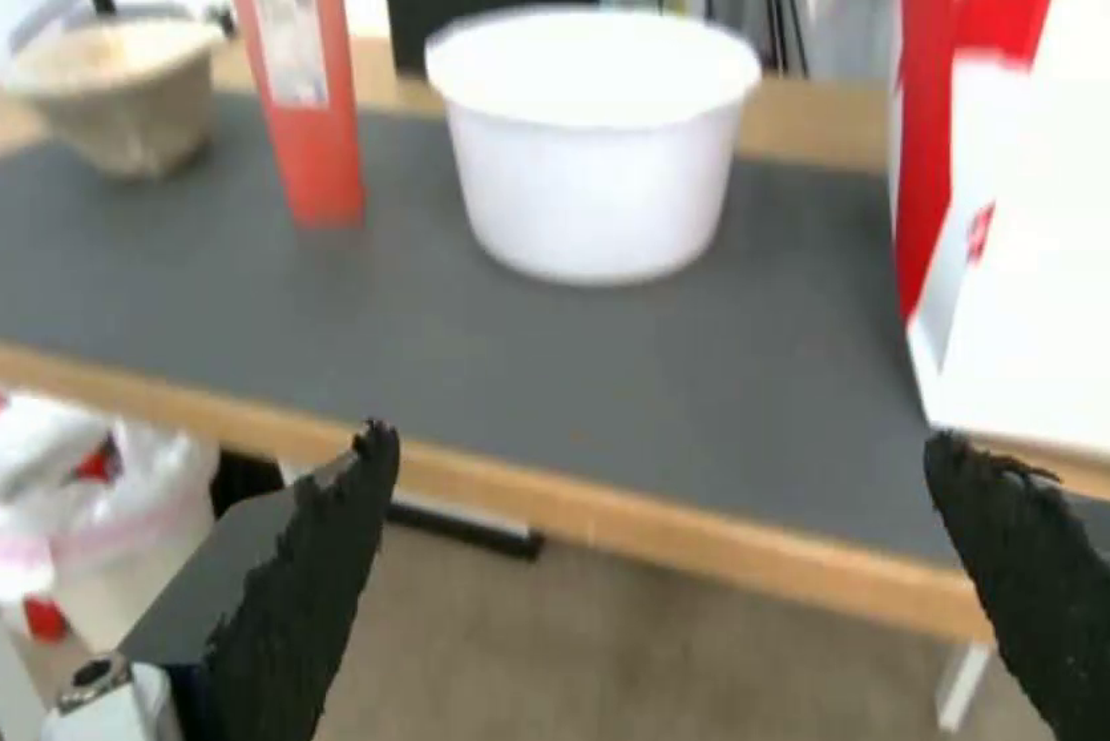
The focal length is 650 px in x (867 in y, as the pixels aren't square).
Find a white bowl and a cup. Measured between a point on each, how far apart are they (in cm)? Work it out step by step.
White bowl: pixel (596, 140), depth: about 37.0 cm
Cup: pixel (299, 100), depth: about 44.6 cm
Offset in the image plane: about 21.5 cm
Depth offset = 44.6 - 37.0 = 7.6 cm
Straight-line distance = sqrt(offset in the image plane^2 + depth offset^2) = sqrt(21.5^2 + 7.6^2) = 22.8 cm
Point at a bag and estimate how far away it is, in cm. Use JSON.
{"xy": [1092, 228], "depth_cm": 28.2}
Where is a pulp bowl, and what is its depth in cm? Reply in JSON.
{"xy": [117, 89], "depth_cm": 48.0}
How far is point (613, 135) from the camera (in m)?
0.37
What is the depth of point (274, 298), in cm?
43.4
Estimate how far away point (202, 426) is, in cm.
37.0
